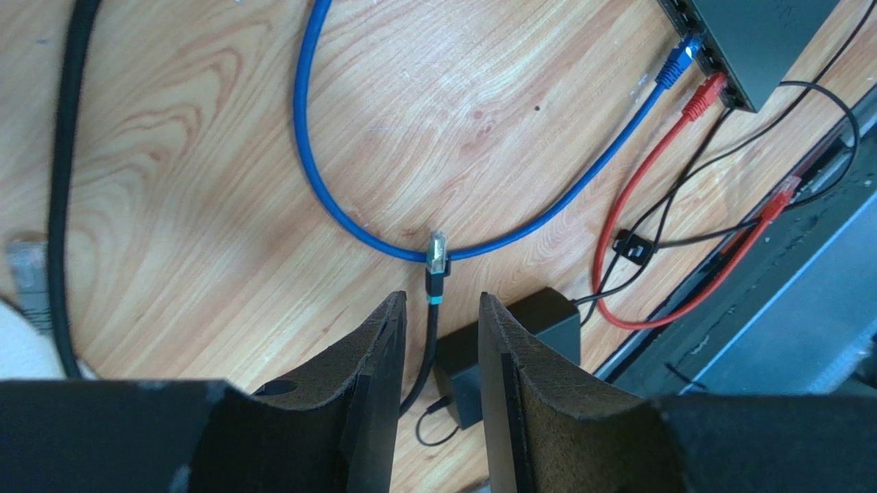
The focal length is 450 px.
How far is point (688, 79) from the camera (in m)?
0.311
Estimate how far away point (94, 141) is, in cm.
17.9
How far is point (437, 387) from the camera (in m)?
0.332
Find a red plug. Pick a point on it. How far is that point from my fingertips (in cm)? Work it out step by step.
Where the fingertips would meet: at (442, 307), depth ≈ 14.9 cm
Red plug: at (708, 93), depth ≈ 30.3 cm
Ahead = object depth − fingertip depth = 30.3 − 14.9 = 15.4 cm
Right of the fingertips ≈ 18.2 cm
Down from the fingertips ≈ -12.7 cm
Distance = √(ahead² + right² + down²) = √(15.4² + 18.2² + (-12.7)²) = 27.0 cm
